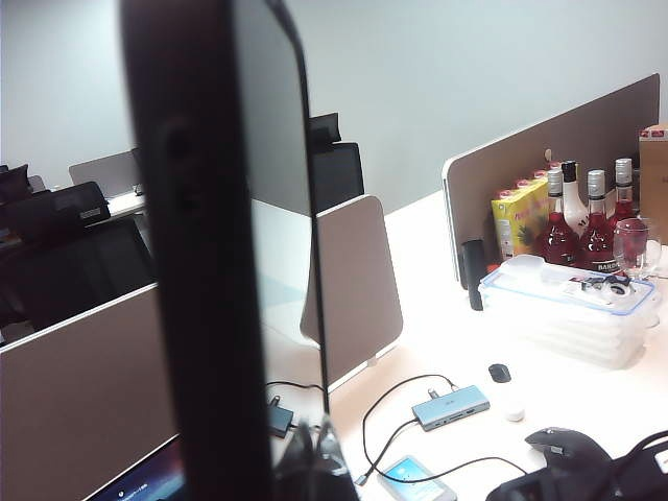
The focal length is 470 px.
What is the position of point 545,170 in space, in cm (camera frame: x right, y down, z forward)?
(54.1, -21.7, 127.2)

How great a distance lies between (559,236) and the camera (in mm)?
1059

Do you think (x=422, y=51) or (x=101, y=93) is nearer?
(x=422, y=51)

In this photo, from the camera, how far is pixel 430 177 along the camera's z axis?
3.02 meters

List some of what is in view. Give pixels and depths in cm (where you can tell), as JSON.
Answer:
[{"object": "black phone", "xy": [210, 252]}, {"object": "desk", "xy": [449, 346], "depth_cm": 99.4}, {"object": "clear box", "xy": [569, 303]}]

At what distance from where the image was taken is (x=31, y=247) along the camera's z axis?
1886mm

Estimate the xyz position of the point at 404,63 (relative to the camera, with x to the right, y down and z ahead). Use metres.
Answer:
(0.366, -1.123, 2.829)

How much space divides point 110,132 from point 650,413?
3.76 m

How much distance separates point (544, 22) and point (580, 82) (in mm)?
321

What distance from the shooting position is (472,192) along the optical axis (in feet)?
3.57

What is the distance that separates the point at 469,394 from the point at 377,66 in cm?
258.2

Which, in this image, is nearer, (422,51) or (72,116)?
(422,51)

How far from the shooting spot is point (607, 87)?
204.3 centimetres

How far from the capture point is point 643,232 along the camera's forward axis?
957mm

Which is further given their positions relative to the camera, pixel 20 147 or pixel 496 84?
pixel 20 147

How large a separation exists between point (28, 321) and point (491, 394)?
187.3 centimetres

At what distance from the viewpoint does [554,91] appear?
2.23 metres

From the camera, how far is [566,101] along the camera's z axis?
7.224 ft
